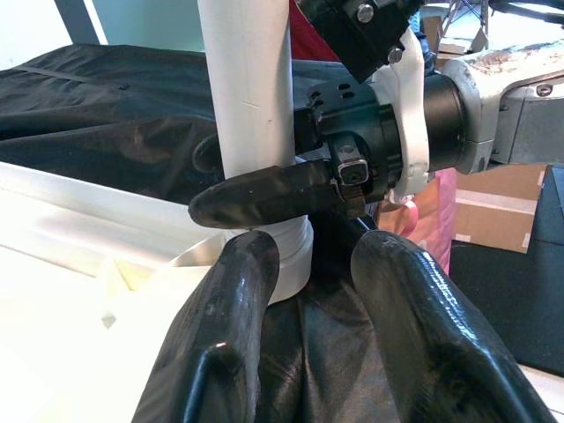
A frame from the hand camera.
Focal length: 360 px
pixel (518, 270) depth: 88 cm
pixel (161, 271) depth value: 18 cm
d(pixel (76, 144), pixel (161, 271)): 18 cm
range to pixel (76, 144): 29 cm
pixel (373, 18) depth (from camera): 11 cm
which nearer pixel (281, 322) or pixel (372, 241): pixel (372, 241)
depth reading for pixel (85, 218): 22 cm
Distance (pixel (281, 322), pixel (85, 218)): 14 cm
